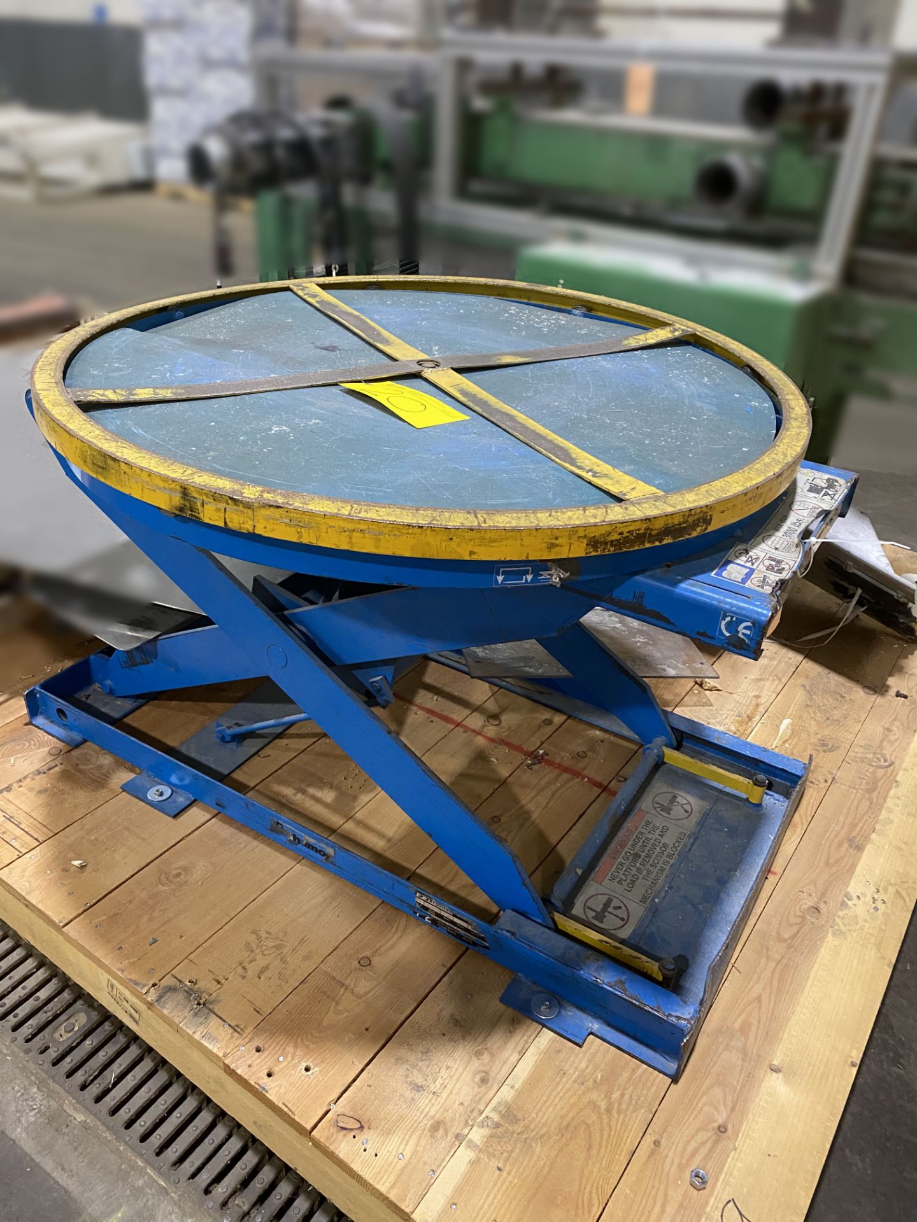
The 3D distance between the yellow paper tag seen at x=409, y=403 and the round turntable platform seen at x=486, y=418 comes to 0.11 m.
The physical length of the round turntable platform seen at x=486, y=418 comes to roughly 1.07 m.
